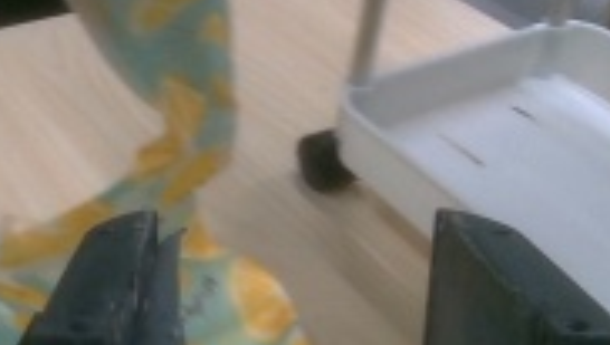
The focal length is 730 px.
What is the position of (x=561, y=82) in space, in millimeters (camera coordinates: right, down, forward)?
(163, -57, 491)

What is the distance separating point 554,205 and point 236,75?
24.0cm

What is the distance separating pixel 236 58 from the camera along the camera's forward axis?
54.7cm

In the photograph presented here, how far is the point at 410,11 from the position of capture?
625 mm

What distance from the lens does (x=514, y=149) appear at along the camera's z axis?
428 millimetres

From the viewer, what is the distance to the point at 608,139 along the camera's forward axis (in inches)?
17.61

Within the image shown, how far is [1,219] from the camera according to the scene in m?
0.38

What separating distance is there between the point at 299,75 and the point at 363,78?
0.15 m

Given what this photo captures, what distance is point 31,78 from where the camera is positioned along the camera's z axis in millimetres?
493

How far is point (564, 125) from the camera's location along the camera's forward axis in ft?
1.49

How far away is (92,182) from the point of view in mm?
417

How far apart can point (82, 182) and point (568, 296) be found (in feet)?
1.22

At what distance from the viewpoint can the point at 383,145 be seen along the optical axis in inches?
14.14

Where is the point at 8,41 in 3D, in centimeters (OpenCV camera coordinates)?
(-22.1, -9.7, 52.9)

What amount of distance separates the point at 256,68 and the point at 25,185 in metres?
0.20

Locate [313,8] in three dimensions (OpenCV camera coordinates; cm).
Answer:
(0.5, -13.7, 62.7)
